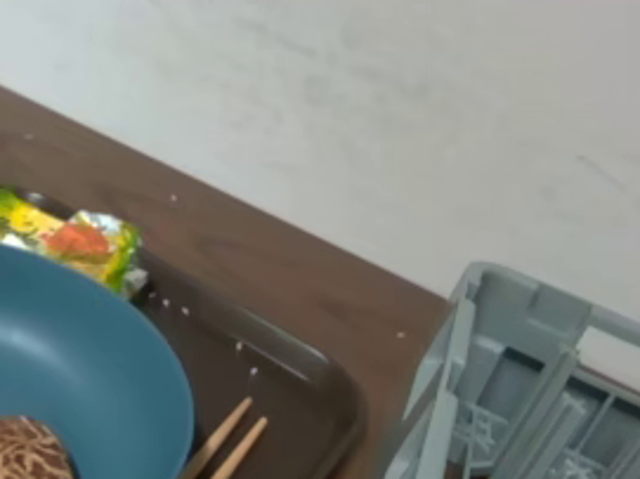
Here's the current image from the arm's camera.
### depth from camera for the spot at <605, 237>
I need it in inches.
Roughly 23.3 inches from the viewpoint.

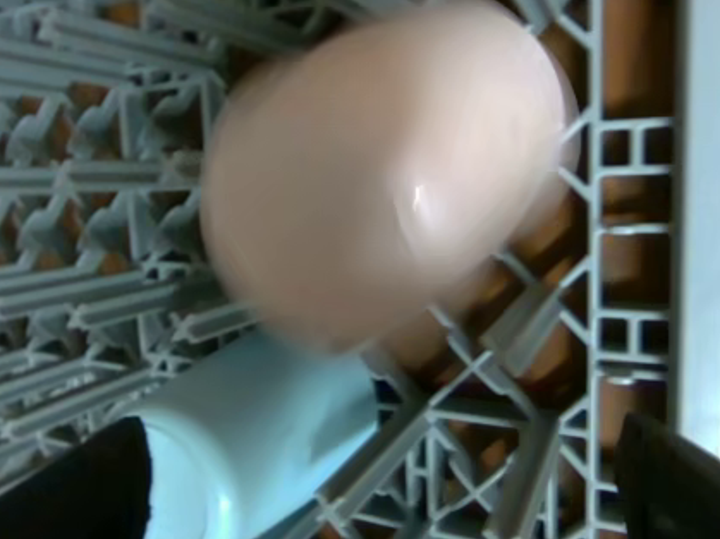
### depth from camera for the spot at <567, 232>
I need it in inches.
Roughly 8.2 inches from the viewpoint.

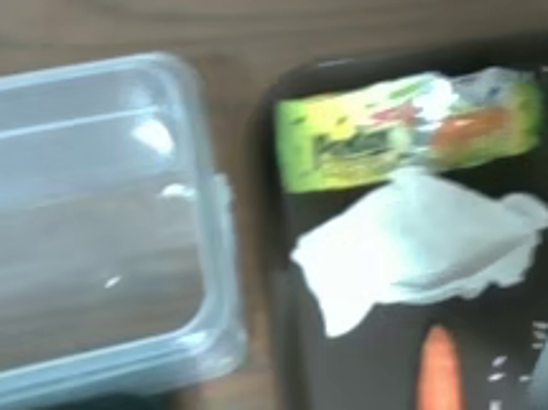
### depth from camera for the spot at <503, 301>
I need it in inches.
Roughly 16.2 inches from the viewpoint.

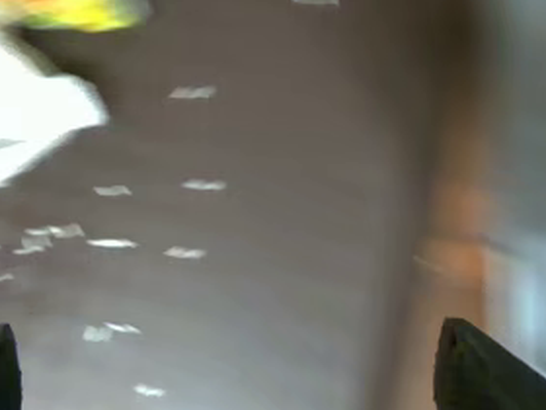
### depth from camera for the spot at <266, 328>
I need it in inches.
Roughly 10.7 inches from the viewpoint.

